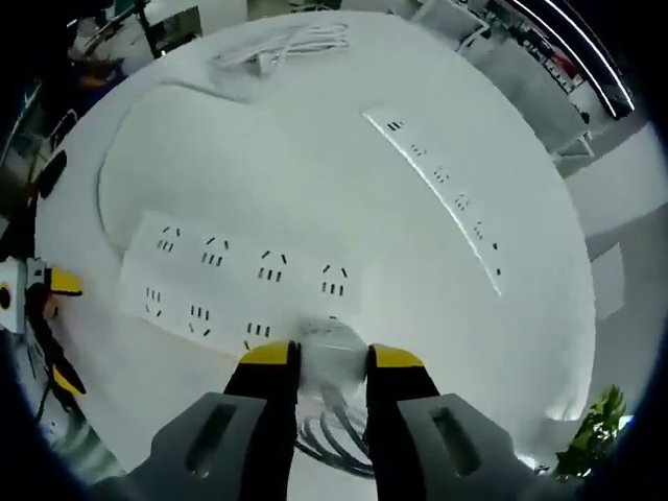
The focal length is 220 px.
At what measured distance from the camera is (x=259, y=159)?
0.662ft

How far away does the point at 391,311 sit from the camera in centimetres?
19.7

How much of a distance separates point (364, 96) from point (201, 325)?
1.059 feet

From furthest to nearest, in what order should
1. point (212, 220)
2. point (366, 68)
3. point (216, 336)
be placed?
point (366, 68), point (212, 220), point (216, 336)

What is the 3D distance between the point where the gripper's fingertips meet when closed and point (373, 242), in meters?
0.104

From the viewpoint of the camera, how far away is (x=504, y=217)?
0.850 feet

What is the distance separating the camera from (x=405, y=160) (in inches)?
9.27

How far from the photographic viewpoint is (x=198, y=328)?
0.139 metres

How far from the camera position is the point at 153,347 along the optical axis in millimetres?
144

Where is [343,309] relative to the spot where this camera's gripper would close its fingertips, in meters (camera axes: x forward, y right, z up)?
(0.059, -0.001, 0.004)

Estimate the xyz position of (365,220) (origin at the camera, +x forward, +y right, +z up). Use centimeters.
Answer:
(20.9, 3.2, 2.8)

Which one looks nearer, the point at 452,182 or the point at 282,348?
the point at 282,348

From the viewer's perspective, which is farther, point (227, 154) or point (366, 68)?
point (366, 68)

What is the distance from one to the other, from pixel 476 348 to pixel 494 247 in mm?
134

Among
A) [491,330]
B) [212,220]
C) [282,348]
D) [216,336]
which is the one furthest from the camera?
[491,330]

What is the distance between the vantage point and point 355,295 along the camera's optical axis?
193mm

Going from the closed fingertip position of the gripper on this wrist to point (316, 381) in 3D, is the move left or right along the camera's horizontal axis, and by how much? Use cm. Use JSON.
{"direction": "left", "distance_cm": 1.9}

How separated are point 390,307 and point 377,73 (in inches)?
13.77

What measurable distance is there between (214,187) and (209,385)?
0.612ft

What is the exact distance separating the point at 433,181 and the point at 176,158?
0.977 ft

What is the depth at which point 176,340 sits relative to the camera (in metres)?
0.152

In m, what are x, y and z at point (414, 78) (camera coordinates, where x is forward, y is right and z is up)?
(0.290, 0.149, 0.309)

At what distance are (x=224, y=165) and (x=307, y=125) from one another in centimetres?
10.1

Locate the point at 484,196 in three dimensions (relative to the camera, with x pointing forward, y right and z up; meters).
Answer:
(0.256, 0.218, 0.077)

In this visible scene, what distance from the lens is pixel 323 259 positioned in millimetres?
194

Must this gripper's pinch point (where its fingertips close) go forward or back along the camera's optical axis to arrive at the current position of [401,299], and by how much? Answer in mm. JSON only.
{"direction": "forward", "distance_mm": 74}

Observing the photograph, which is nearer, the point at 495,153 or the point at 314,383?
the point at 314,383
